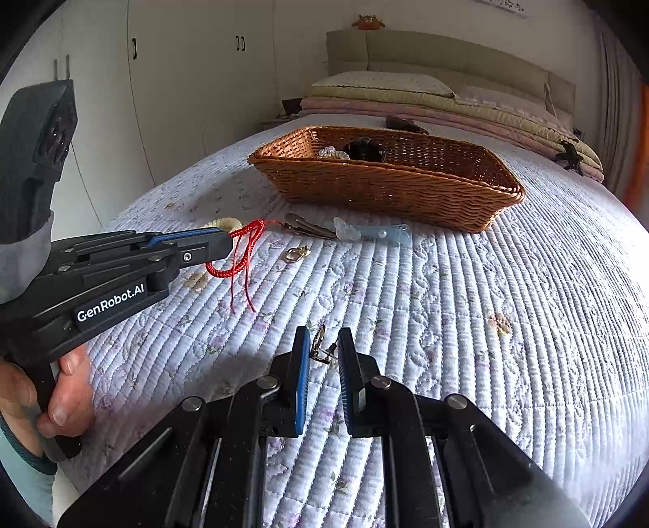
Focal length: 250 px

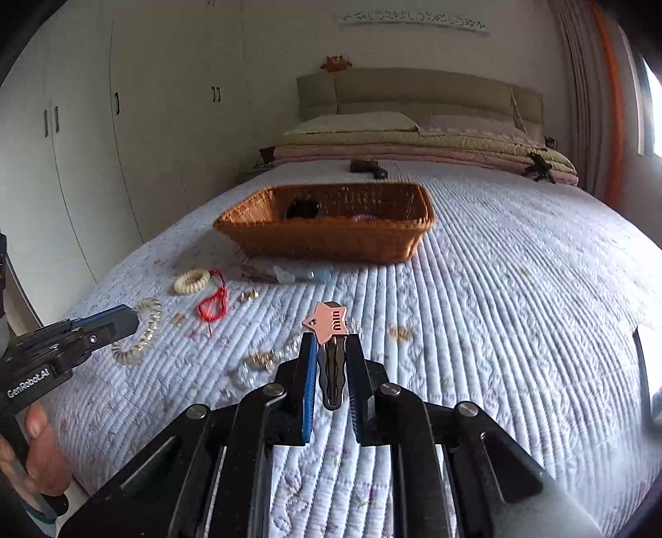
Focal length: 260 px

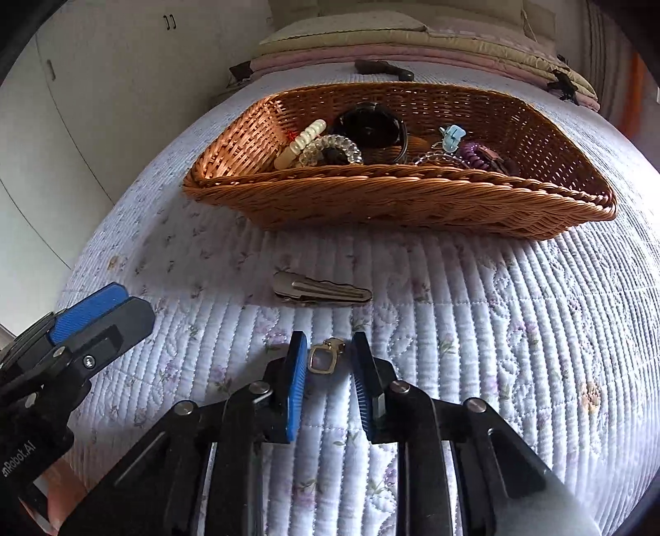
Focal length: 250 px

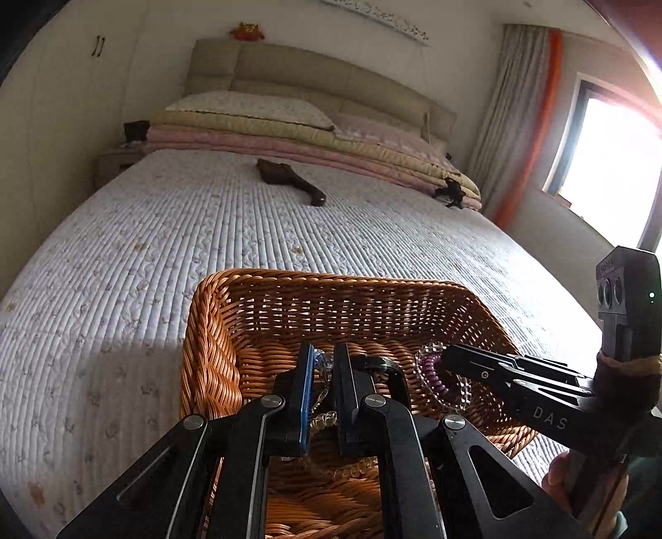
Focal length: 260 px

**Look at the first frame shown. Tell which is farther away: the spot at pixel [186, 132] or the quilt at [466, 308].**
The spot at pixel [186, 132]

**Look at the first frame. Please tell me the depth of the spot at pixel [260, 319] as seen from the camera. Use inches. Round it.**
6 inches

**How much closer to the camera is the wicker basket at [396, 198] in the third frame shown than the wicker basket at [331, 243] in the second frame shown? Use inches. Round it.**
7 inches

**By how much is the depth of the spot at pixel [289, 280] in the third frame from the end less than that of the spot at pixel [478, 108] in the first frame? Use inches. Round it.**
20 inches

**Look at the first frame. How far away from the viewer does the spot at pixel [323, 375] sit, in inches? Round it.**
5 inches

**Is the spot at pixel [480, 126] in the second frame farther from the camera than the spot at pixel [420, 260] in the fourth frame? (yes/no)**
Yes

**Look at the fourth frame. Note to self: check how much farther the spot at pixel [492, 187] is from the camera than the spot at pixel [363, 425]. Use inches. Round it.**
63 inches

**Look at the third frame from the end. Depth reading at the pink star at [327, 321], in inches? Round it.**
5 inches

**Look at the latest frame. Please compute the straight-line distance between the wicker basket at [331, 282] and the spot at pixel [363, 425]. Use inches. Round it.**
6 inches

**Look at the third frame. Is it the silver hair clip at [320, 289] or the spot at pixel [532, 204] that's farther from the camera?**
The silver hair clip at [320, 289]

